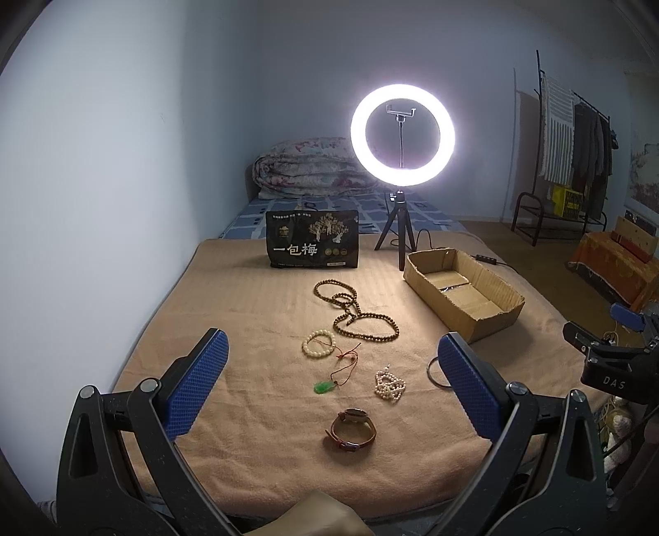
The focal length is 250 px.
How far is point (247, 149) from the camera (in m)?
1.277
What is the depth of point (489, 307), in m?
0.473
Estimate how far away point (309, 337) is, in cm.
43.6
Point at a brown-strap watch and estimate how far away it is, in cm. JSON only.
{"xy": [353, 415], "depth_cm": 28.5}
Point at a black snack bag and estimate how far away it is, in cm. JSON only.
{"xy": [300, 239], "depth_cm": 63.9}
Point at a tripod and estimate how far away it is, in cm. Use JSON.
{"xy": [399, 212], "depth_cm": 64.7}
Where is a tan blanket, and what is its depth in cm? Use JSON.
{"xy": [257, 445], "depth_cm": 25.2}
